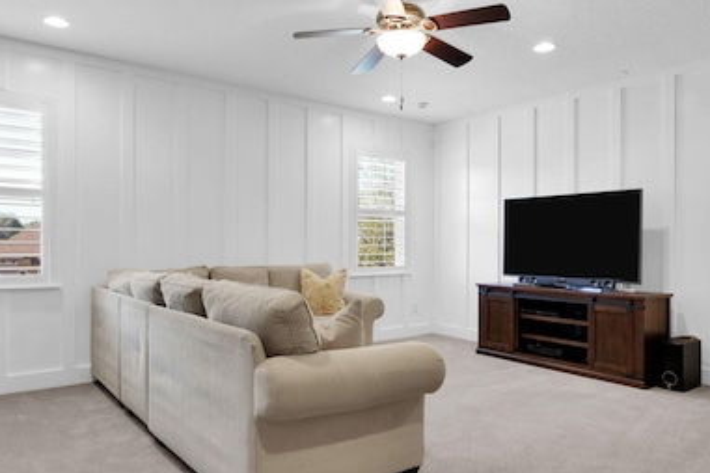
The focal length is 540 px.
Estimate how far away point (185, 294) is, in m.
2.959
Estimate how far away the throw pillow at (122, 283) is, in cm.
416.0
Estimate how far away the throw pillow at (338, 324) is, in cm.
248.4
